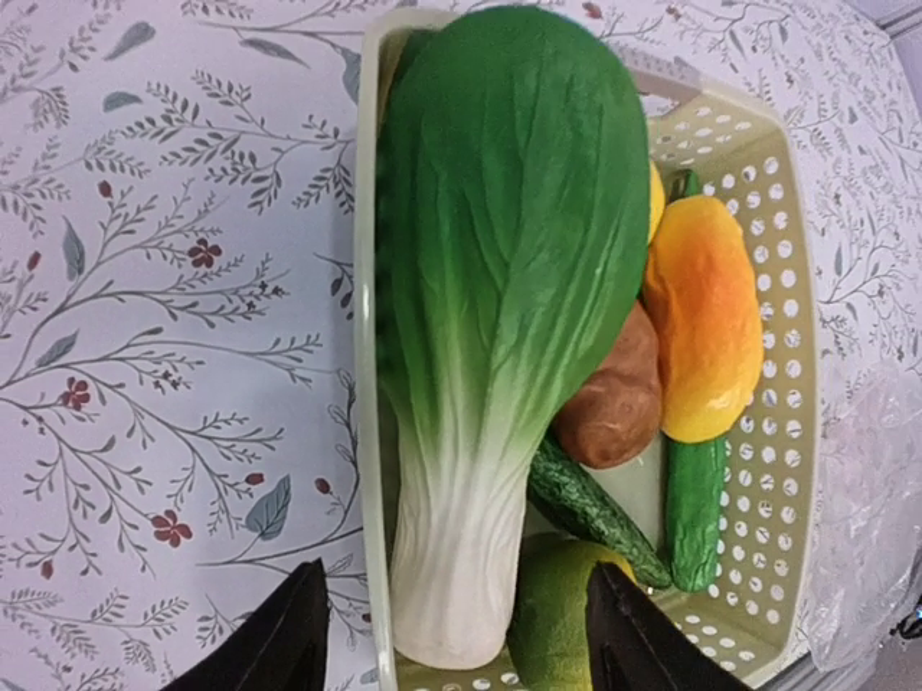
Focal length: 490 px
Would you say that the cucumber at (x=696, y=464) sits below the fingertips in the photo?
no
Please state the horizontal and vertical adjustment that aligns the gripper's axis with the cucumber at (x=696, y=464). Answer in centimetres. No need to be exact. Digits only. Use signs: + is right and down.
(13, 7)
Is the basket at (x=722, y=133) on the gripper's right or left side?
right
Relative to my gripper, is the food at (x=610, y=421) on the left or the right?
right
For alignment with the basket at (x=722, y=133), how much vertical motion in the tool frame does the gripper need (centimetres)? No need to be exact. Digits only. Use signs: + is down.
-9
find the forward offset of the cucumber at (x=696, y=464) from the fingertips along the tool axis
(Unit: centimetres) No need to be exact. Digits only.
12
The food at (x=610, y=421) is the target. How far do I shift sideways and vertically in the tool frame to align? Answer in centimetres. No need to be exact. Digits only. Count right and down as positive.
(6, 2)
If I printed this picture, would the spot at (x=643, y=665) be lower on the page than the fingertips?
yes
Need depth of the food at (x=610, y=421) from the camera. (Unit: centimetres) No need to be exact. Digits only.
19
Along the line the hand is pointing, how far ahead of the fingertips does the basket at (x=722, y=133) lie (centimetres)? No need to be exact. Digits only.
17
